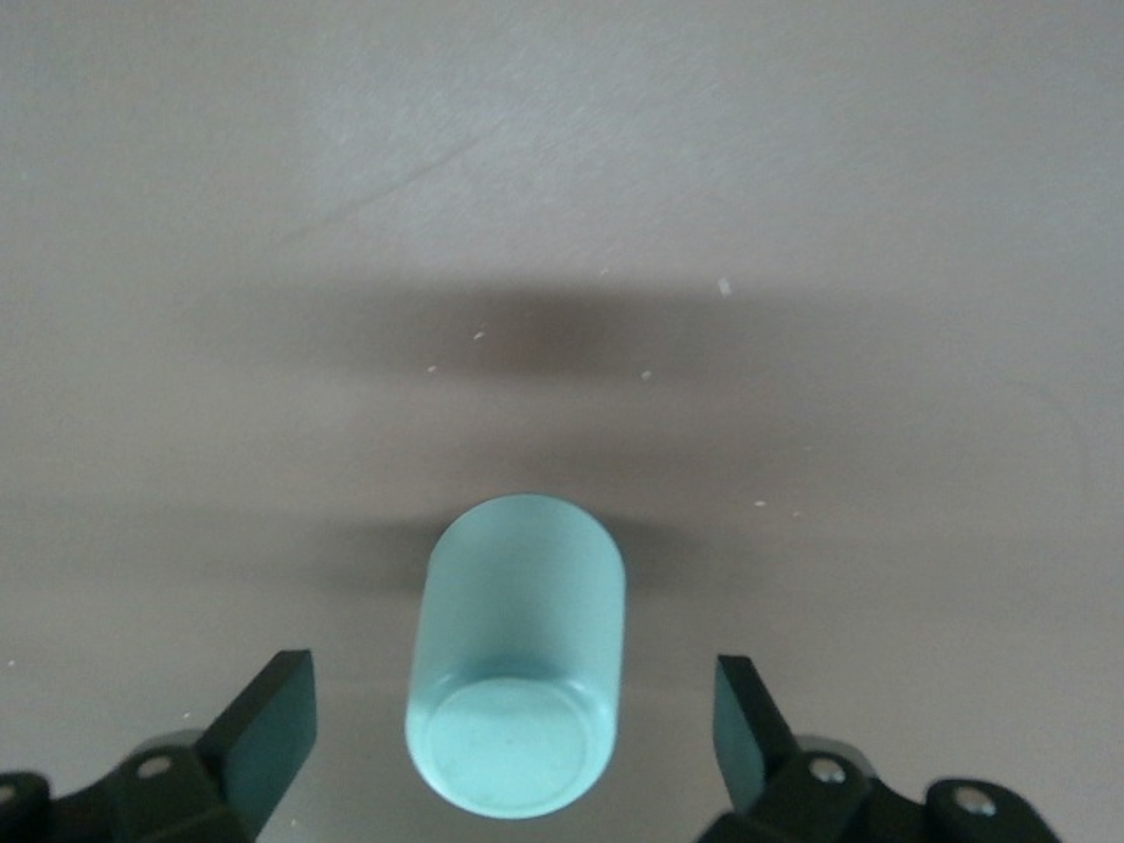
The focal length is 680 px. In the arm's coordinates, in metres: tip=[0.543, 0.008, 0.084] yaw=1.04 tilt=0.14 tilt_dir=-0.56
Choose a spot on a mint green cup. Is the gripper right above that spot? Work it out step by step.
Mint green cup: pixel (520, 627)
Where the gripper would land: (524, 646)
Error right in the image ≈ -0.001 m
Error up in the image ≈ 0.000 m
Image right, in the arm's axes = (cos(yaw), sin(yaw)) = (cos(1.04), sin(1.04)) = (0.506, 0.862)
Image up, in the arm's axes = (-sin(yaw), cos(yaw)) = (-0.862, 0.506)
Move = error right · image right + error up · image up = -0.001 · (0.506, 0.862) + 0.000 · (-0.862, 0.506) = (-0.001, -0.001) m
New position = tip + move = (0.543, 0.008) + (-0.001, -0.001) = (0.542, 0.007) m
Length of the move = √((-0.001)² + (-0.001)²) = 0.001 m
Lined up (within 0.02 m)? 0.001 < 0.02, so yes
